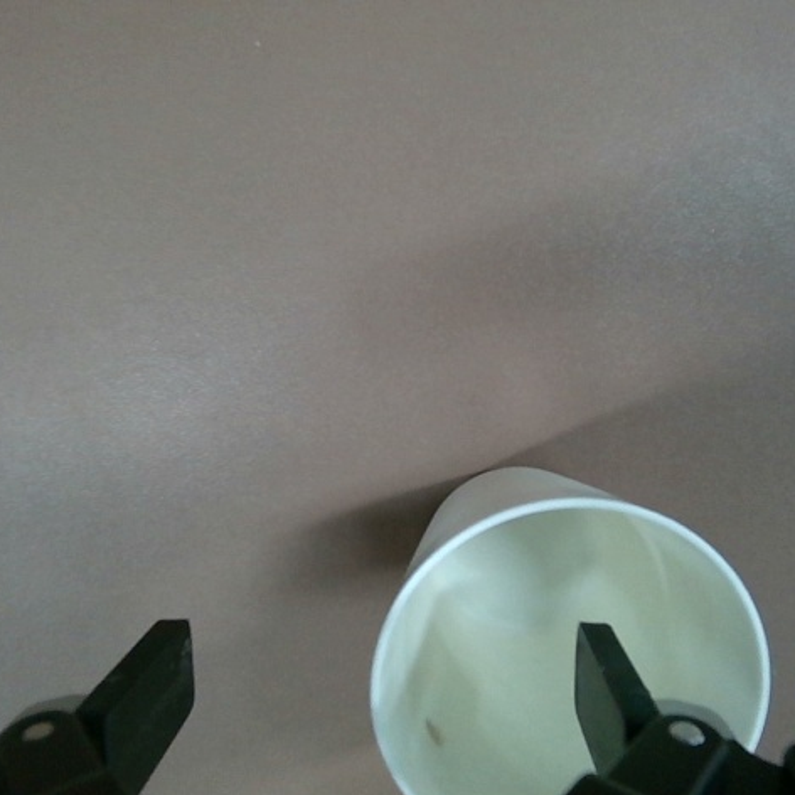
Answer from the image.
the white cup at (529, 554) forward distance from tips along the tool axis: 1.7 inches
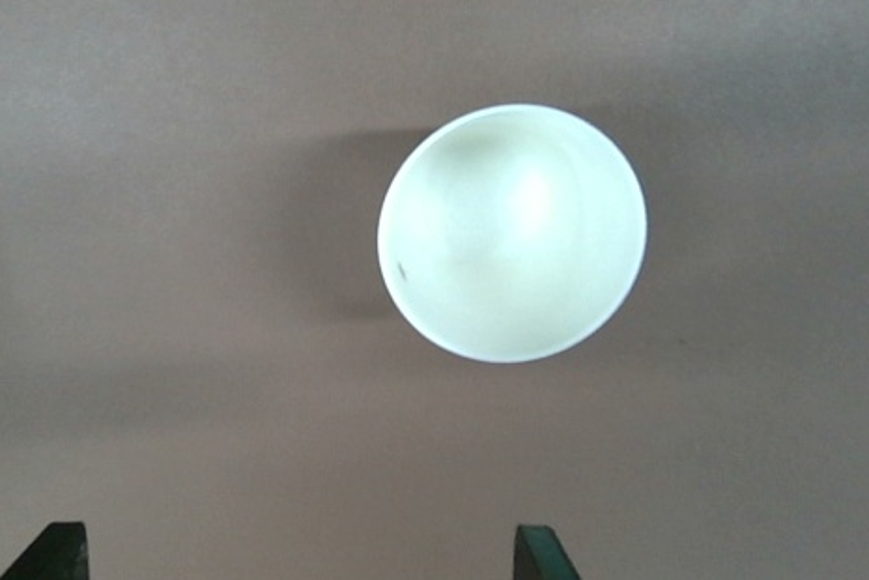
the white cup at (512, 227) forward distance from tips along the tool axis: 5.3 inches
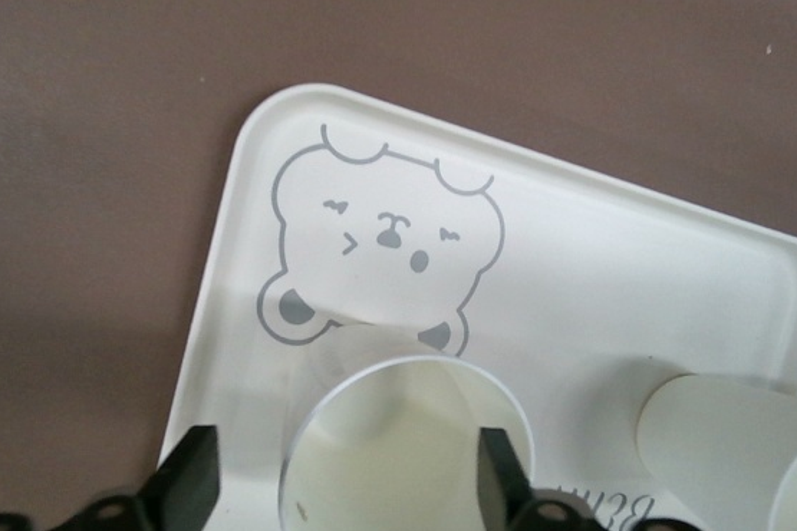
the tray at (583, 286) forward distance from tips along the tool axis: 4.0 inches
